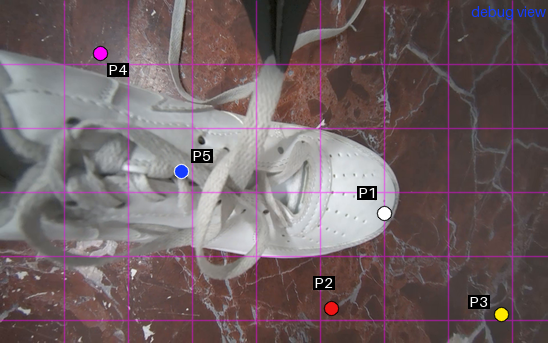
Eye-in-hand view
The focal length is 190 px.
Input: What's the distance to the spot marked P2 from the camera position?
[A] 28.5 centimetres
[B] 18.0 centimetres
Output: [B] 18.0 centimetres
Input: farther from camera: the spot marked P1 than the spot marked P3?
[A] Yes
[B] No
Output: [B] No
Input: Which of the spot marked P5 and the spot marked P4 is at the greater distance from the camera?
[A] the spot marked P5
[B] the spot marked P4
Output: [B] the spot marked P4
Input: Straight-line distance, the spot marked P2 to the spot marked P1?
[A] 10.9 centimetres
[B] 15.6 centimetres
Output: [A] 10.9 centimetres
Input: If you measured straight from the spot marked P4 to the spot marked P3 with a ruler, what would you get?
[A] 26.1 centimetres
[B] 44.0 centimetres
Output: [B] 44.0 centimetres
